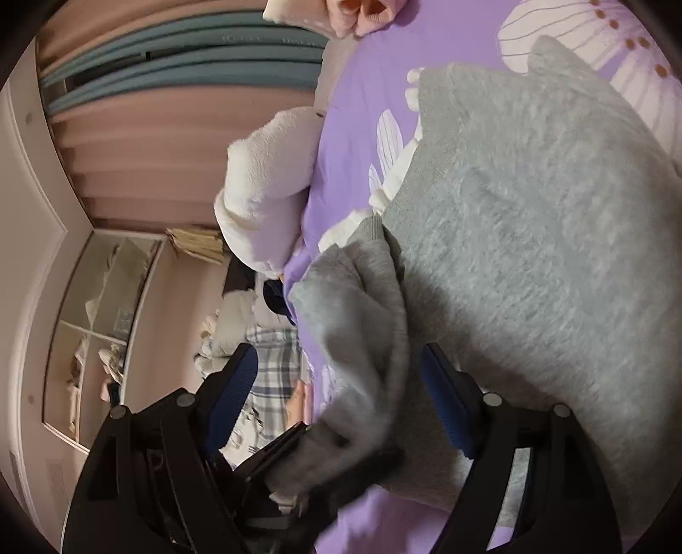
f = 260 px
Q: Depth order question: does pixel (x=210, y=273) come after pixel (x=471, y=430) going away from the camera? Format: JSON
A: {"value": true}
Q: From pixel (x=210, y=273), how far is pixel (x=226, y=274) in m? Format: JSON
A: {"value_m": 0.21}
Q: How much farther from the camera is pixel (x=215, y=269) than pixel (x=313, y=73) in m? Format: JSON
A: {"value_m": 0.94}
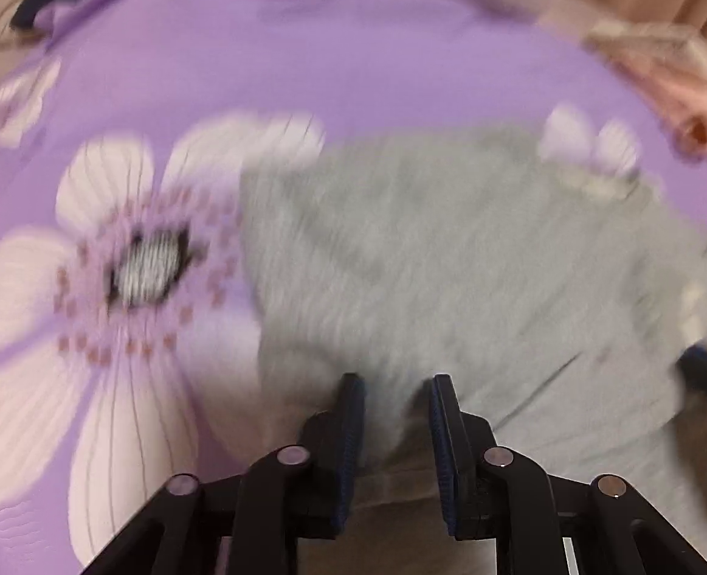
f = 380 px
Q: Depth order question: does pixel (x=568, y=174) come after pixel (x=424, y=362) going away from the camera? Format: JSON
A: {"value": true}
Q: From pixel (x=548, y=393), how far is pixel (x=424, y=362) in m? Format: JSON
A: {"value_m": 0.06}
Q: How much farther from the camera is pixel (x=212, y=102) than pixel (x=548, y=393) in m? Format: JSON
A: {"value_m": 0.09}
